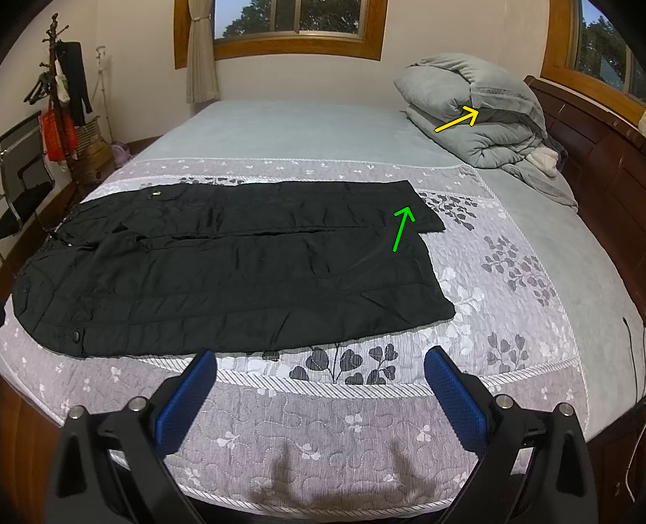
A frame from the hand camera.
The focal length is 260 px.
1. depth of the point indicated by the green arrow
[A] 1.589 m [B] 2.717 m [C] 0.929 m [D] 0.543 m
[D]
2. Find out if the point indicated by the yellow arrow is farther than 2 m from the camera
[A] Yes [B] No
[B]
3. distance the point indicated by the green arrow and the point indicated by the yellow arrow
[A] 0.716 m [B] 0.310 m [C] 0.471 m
[A]
